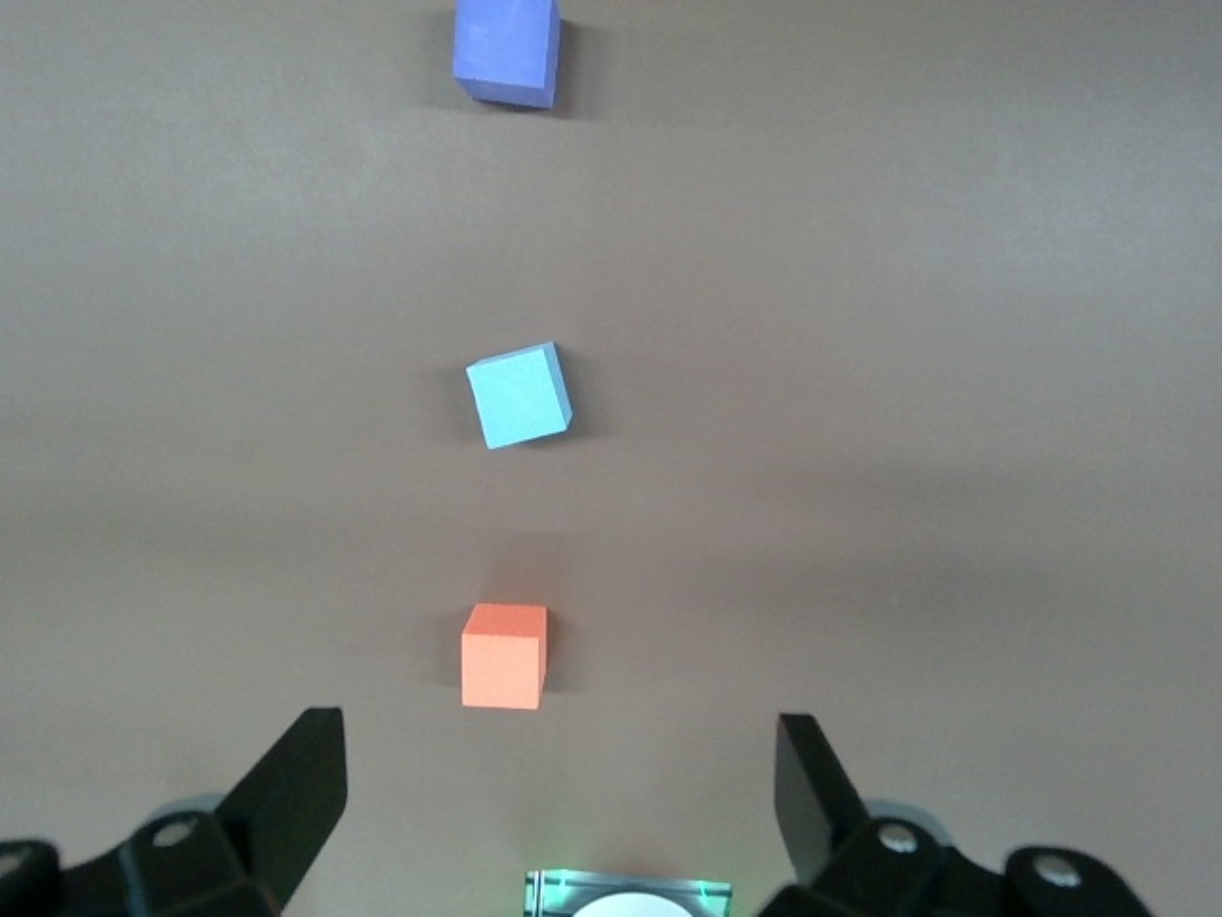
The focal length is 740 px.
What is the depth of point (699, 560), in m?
0.617
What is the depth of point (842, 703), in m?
0.648
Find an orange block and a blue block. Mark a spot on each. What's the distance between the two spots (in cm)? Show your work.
Orange block: at (503, 635), depth ≈ 58.0 cm
Blue block: at (506, 39), depth ≈ 47.0 cm
Gap in the image plane ≈ 40.7 cm
Depth gap = 58.0 − 47.0 = 11.0 cm
Straight-line distance = √(gap in the image plane² + depth gap²) = √(40.7² + 11.0²) = 42.2 cm
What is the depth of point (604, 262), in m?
0.560
